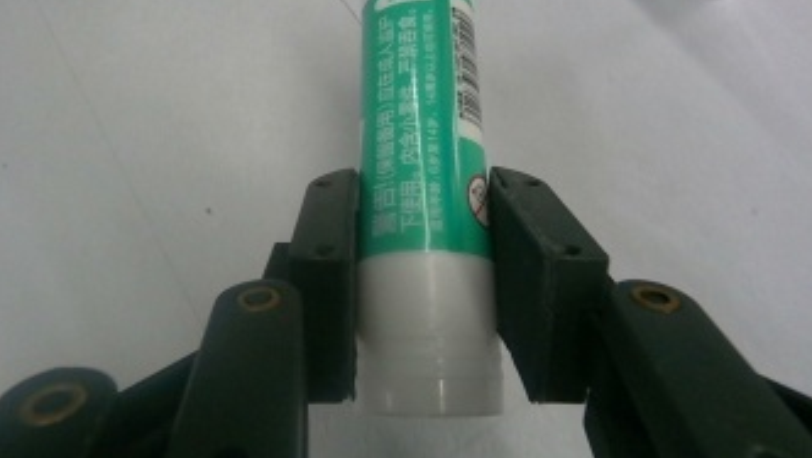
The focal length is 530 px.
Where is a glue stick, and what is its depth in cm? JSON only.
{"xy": [429, 344], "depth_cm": 8.0}
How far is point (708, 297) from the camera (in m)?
0.15
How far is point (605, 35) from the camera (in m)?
0.17
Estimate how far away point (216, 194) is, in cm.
16.6
